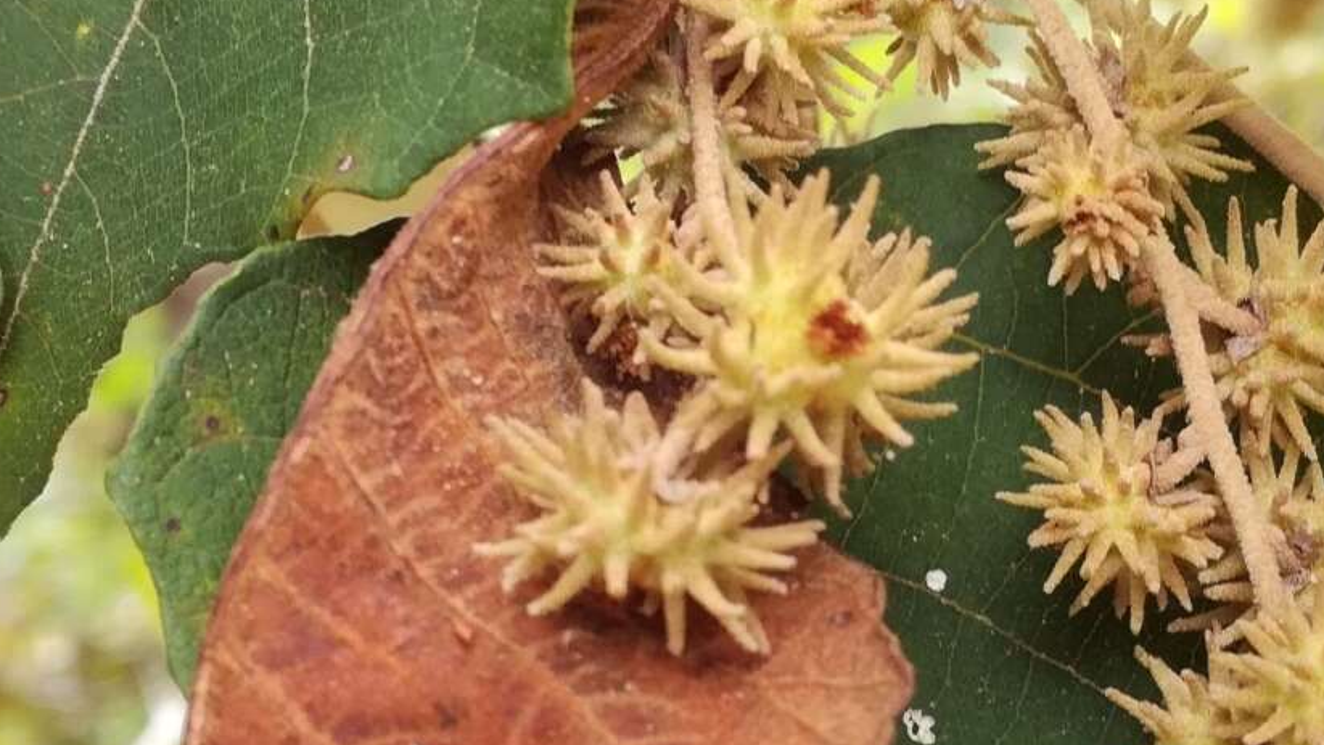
(1) If I'm looking through this camera, how far away is the spiky seed capsule near <637, 518>? A rough figure will do.
Solution: 15 cm
(2) What depth does the camera see the twig near <1241, 115> at? A rough figure will do.
Solution: 18 cm
